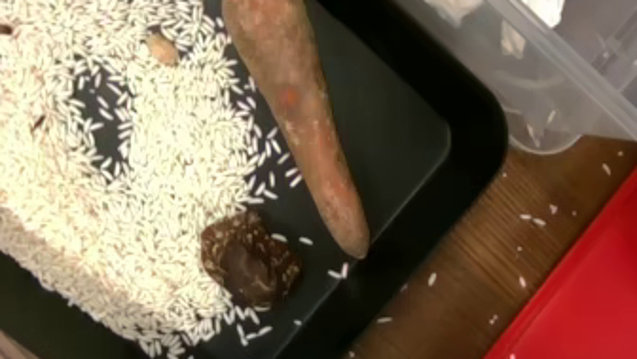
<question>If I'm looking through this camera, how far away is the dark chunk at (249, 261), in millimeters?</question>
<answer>245</answer>
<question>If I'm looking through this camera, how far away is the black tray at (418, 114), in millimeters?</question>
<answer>277</answer>
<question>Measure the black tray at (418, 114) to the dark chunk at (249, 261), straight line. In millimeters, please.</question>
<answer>99</answer>
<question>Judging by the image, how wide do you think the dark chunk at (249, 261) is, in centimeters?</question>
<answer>2.8</answer>
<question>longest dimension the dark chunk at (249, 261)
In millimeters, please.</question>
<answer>42</answer>
